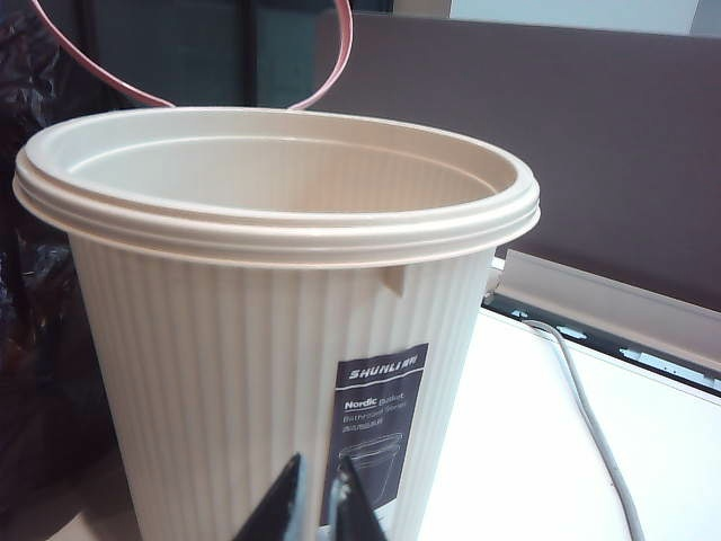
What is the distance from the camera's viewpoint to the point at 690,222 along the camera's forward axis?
634 millimetres

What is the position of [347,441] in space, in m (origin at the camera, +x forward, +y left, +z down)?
(0.223, 0.008, 0.075)

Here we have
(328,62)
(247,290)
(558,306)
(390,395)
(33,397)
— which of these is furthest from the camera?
(328,62)

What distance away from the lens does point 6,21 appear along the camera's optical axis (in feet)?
1.233

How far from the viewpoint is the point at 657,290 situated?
0.682 meters

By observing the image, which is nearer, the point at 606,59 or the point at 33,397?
the point at 33,397

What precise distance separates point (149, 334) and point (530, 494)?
32.4cm

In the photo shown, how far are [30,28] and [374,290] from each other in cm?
37.4

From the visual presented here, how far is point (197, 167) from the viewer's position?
34.1cm

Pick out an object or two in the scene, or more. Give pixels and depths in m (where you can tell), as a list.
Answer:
- can [227,371]: 0.197 m
- ring lid [346,51]
- white cable [586,406]
- grey rail [608,304]: 0.671 m

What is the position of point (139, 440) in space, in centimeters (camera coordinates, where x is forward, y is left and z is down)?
(23.9, 10.6, 8.0)

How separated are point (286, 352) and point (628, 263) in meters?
0.630

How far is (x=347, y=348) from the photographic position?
198 mm

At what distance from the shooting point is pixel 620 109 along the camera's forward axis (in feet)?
2.100

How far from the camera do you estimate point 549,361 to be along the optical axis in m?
0.567

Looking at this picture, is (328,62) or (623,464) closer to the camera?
(623,464)

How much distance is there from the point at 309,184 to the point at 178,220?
22.5 cm

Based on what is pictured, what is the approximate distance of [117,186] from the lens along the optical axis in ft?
0.953
